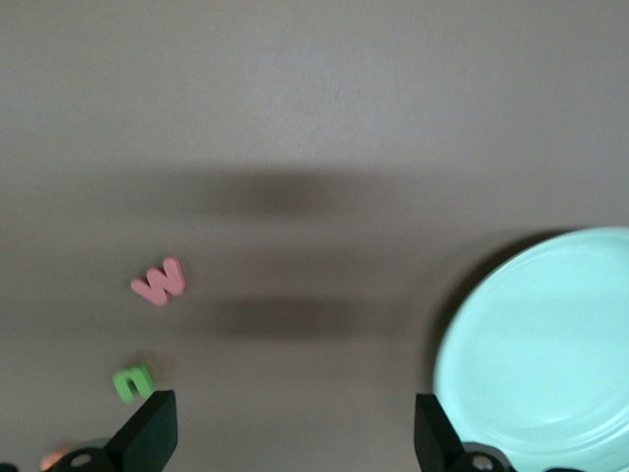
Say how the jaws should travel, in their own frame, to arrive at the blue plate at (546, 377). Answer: 17.7cm right, 4.9cm down, 13.2cm forward.
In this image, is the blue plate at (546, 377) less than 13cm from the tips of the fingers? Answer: No.
